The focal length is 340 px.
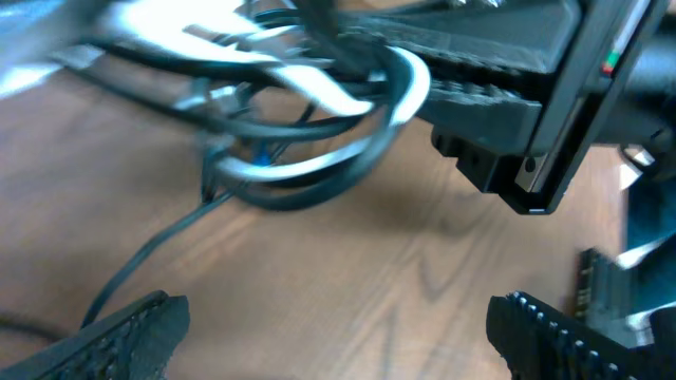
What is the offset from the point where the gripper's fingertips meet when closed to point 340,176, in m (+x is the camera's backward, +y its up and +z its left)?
(0.013, 0.037, -0.001)

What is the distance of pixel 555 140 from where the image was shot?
0.377ft

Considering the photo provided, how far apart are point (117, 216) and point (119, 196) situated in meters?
0.026

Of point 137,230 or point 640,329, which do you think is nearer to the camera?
point 137,230

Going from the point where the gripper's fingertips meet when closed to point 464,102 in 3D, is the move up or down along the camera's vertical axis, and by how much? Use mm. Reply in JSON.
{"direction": "up", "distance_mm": 61}

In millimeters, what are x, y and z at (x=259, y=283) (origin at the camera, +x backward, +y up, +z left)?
(-363, -98, 86)

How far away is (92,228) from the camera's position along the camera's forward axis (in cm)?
35.0

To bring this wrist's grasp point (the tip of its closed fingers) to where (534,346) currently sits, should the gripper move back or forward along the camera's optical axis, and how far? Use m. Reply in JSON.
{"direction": "back", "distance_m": 0.022}

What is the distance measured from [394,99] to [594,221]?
0.638 metres

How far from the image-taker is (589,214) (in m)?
0.579

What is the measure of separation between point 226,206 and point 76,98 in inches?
9.87

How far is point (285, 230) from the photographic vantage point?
1.339 feet

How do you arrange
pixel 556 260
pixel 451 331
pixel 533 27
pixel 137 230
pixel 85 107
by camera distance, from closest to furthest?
pixel 533 27
pixel 137 230
pixel 451 331
pixel 85 107
pixel 556 260

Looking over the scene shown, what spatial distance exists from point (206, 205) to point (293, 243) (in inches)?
4.35

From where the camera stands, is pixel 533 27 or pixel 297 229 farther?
pixel 297 229

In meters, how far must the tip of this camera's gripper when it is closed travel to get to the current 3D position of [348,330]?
0.287

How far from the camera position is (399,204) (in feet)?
1.572

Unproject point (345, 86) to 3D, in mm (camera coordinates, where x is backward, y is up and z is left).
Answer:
(-104, 32, -2)

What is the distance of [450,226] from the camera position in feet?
1.575

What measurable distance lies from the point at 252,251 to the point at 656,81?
353 mm

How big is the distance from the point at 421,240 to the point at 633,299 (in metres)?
0.287

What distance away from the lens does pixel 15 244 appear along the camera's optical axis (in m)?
0.323

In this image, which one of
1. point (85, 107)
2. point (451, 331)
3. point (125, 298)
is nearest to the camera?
point (125, 298)

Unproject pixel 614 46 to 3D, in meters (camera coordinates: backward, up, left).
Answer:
(-0.097, 0.041, -0.078)

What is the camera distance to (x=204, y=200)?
403 millimetres

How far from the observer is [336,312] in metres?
0.366

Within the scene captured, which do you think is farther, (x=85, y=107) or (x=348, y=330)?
(x=85, y=107)
